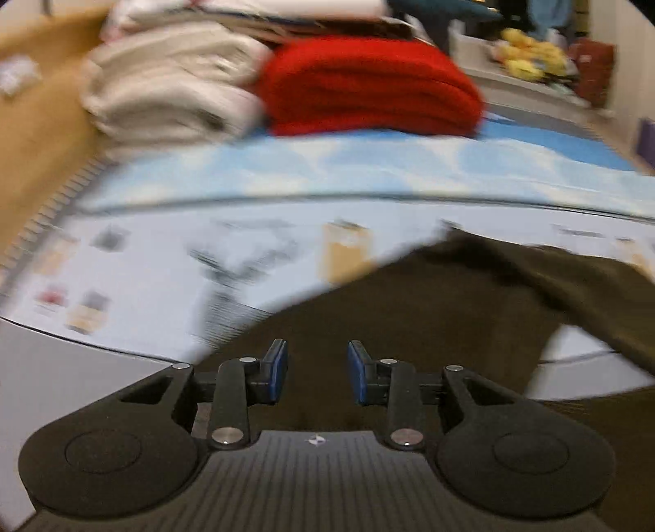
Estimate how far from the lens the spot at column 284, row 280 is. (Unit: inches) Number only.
17
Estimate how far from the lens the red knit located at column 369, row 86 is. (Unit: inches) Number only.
25
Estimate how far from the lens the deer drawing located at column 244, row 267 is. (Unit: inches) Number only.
18
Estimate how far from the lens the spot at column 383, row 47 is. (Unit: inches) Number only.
24
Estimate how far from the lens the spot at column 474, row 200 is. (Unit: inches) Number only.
22
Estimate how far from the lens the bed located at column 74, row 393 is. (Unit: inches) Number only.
12
